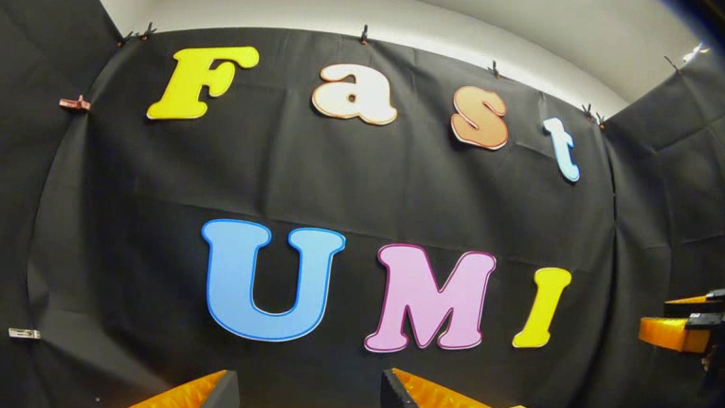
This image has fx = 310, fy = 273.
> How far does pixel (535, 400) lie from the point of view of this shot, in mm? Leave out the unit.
755
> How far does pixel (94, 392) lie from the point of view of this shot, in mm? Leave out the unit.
390
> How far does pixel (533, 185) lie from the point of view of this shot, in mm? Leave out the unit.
861
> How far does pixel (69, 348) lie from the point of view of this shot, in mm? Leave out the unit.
392
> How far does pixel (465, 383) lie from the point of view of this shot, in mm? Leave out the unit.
715
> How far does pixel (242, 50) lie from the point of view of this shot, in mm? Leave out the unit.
772
